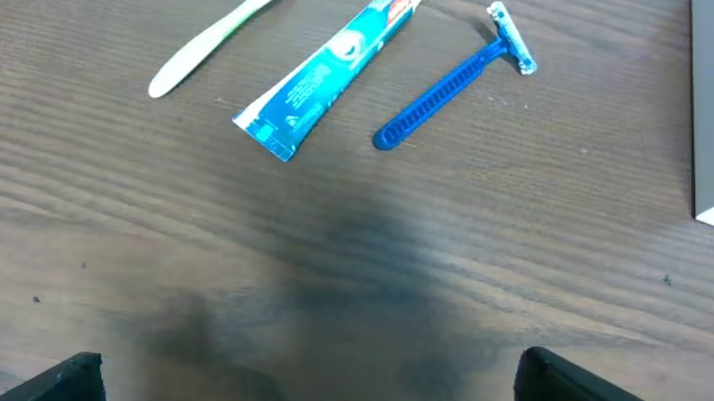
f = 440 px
Viewed upside down, would the blue razor near <507, 44> look lower in the photo than the toothpaste tube near <279, 119>? -> yes
If the blue razor near <507, 44> got shoved away from the toothpaste tube near <279, 119>, would it move to the right from the camera's view? -> yes
If a tool sweeps the blue razor near <507, 44> rightward in the camera image, does the blue razor near <507, 44> get closer to the toothpaste tube near <279, 119>? -> no
